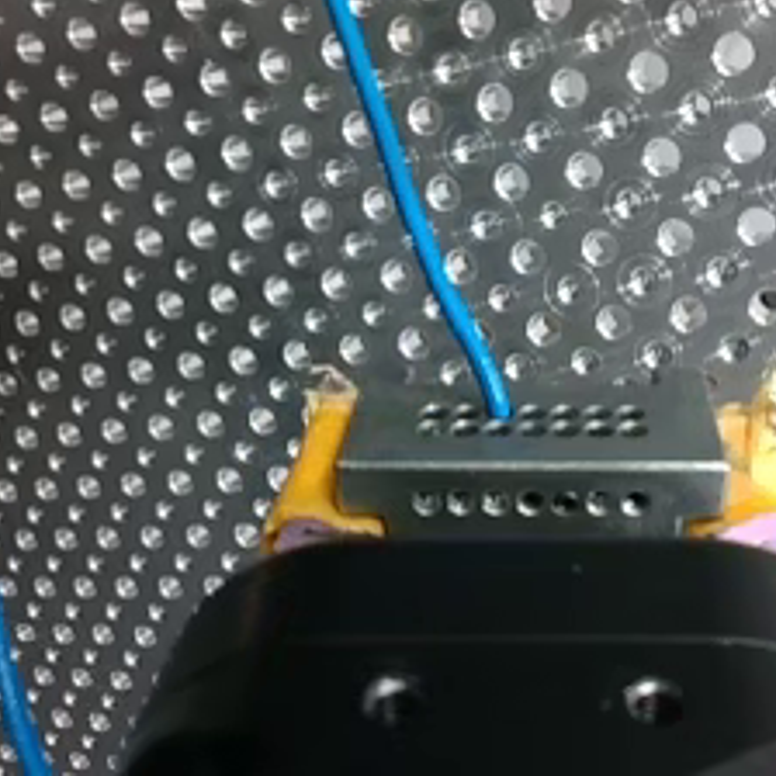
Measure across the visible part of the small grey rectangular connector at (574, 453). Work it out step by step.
Real size ≈ 4.2 cm
Edge pixels: (344, 453), (722, 453)
Size in pixels = 722 - 344 = 378 px
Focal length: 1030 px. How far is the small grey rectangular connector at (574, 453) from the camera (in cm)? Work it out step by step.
Depth = focal length · real size / size in pixels = 1030 · 4.2 / 378 = 11.4 cm
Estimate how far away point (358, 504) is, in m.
0.118
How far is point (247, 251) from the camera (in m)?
0.304
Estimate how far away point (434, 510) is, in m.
0.118
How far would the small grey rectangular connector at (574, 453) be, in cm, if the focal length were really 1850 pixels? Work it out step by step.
Depth = focal length · real size / size in pixels = 1850 · 4.2 / 378 = 20.6 cm
